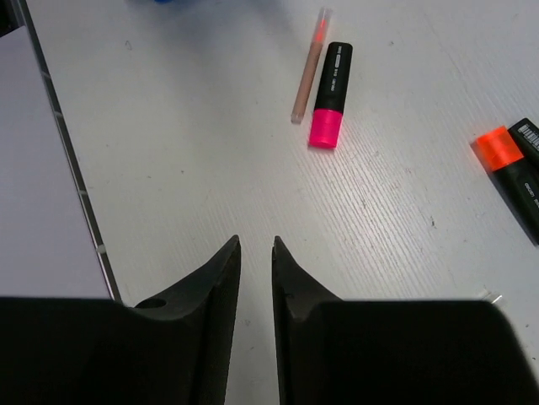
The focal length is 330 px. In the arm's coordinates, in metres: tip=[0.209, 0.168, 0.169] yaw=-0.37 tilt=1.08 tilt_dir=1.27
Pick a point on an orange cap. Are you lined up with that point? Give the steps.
Orange cap: pixel (498, 148)
Spot straight below the gripper: (282, 257)
Gap right in the picture ≈ 0.186 m
Gap up in the picture ≈ 0.093 m
Picture right, in the arm's axes = (cos(yaw), sin(yaw)) = (cos(-0.37), sin(-0.37)) = (0.932, -0.362)
Picture up, in the arm's axes = (-sin(yaw), cos(yaw)) = (0.362, 0.932)
Move = gap right × picture right + gap up × picture up = 0.186 × (0.932, -0.362) + 0.093 × (0.362, 0.932) = (0.207, 0.019) m
Target = tip + move = (0.209, 0.168) + (0.207, 0.019) = (0.416, 0.187) m
Length of the move = √(0.207² + 0.019²) = 0.208 m
Lined up (within 0.02 m)? 0.208 ≥ 0.02, so no
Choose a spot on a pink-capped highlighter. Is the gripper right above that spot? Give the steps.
Pink-capped highlighter: pixel (324, 130)
Spot straight below the gripper: (282, 257)
Gap right in the picture ≈ 0.039 m
Gap up in the picture ≈ 0.113 m
Picture right, in the arm's axes = (cos(yaw), sin(yaw)) = (cos(-0.37), sin(-0.37)) = (0.932, -0.362)
Picture up, in the arm's axes = (-sin(yaw), cos(yaw)) = (0.362, 0.932)
Move = gap right × picture right + gap up × picture up = 0.039 × (0.932, -0.362) + 0.113 × (0.362, 0.932) = (0.077, 0.091) m
Target = tip + move = (0.209, 0.168) + (0.077, 0.091) = (0.286, 0.259) m
Length of the move = √(0.077² + 0.091²) = 0.119 m
Lined up (within 0.02 m)? 0.119 ≥ 0.02, so no
